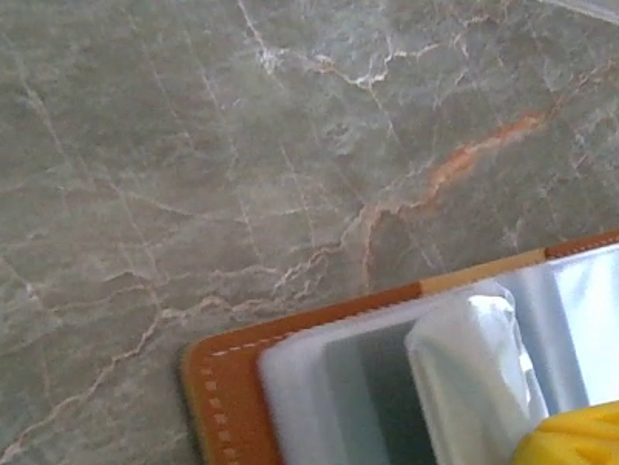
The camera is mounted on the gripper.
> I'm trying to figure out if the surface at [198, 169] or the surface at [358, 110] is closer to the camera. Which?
surface at [198, 169]
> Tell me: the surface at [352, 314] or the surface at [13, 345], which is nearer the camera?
surface at [13, 345]
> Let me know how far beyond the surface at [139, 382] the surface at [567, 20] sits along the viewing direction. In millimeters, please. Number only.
98
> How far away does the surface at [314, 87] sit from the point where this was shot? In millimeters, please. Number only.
141
